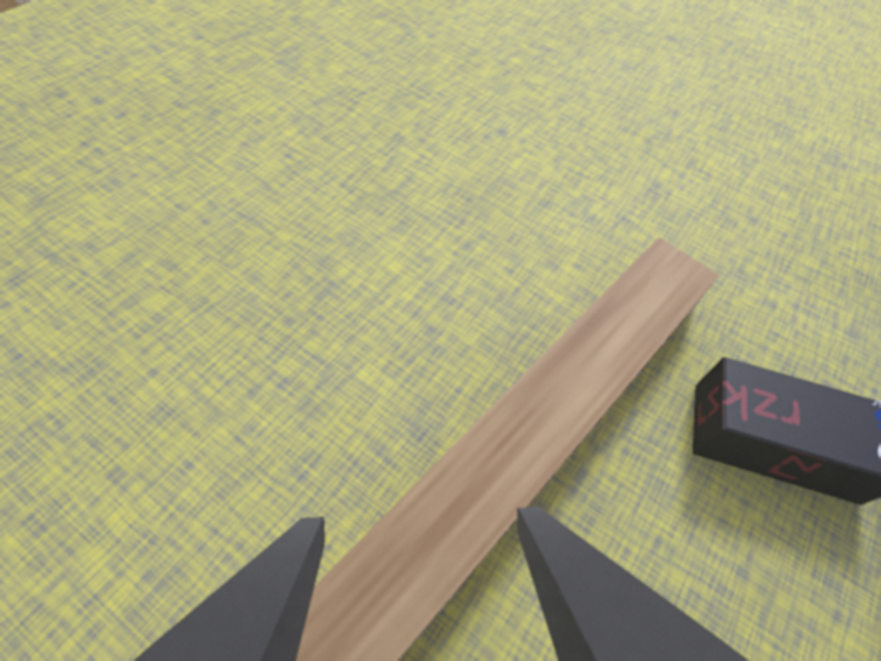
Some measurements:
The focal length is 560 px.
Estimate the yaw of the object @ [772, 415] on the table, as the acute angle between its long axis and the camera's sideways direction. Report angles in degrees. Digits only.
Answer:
16
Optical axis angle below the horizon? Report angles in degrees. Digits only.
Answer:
56
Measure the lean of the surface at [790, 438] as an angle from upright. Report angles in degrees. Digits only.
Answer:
89
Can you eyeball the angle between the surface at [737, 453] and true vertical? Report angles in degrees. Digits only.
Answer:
0
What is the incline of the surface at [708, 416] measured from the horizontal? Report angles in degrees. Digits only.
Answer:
90
